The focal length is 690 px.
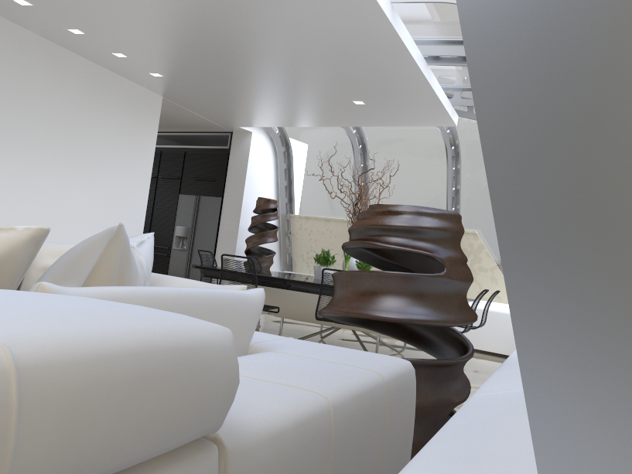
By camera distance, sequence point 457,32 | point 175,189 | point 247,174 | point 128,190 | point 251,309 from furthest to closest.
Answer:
1. point 175,189
2. point 247,174
3. point 128,190
4. point 457,32
5. point 251,309

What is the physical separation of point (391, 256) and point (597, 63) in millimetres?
2790

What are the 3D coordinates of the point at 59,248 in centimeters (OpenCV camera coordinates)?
(-76, 3, 203)

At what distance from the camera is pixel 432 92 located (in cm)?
728

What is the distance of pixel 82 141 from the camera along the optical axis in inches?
311

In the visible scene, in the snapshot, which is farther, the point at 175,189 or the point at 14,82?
the point at 175,189

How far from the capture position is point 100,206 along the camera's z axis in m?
8.34

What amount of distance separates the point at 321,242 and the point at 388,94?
174 inches

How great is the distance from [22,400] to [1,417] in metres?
0.02

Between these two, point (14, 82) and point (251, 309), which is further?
point (14, 82)

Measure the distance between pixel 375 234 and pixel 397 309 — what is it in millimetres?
327

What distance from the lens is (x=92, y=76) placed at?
7924mm

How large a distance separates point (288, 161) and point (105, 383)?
1119 centimetres

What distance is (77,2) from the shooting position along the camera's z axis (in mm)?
5905

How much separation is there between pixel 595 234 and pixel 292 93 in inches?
312

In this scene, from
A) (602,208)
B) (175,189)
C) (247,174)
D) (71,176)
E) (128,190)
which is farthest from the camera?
(175,189)

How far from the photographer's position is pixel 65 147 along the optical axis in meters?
7.64

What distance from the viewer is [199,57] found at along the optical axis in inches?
280

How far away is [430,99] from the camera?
7580 millimetres

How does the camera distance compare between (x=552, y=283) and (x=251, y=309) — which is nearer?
(x=552, y=283)

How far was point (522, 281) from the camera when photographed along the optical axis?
0.42 metres

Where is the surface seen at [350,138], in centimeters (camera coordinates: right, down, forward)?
(53, -152, 1054)

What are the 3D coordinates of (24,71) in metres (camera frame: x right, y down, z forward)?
(-2.98, -1.69, 6.95)
